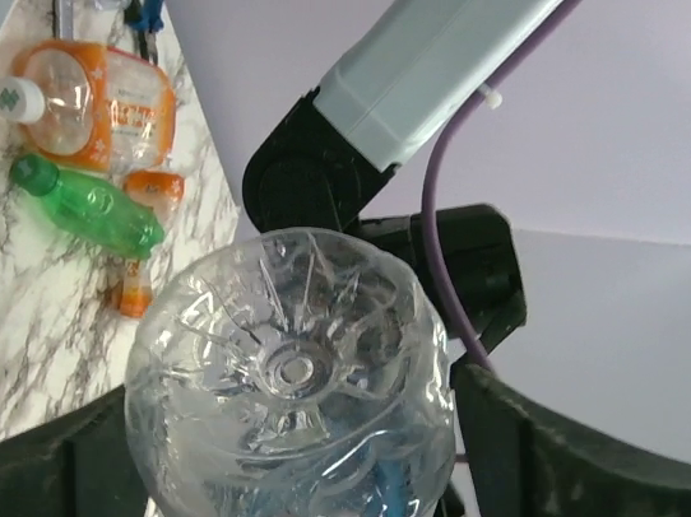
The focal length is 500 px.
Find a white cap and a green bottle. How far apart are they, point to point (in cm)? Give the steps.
White cap: at (18, 98), depth ≈ 34.7 cm
Green bottle: at (83, 204), depth ≈ 43.7 cm
Difference across the image ≈ 5.6 cm
Depth difference = 43.7 - 34.7 = 9.0 cm
Straight-line distance = √(difference across the image² + depth difference²) = √(5.6² + 9.0²) = 10.6 cm
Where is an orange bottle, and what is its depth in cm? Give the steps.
Pixel: (94, 107)
Opposite edges: (69, 165), (99, 45)
Size in pixels = √((99 - 69)² + (165 - 45)²) = 124 px
True size ≈ 9.9 cm
Distance from the camera = focal length · true size / size in pixels = 500 · 9.9 / 124 = 39.9 cm
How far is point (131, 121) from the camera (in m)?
0.458
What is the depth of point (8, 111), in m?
0.351
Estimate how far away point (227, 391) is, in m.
0.120
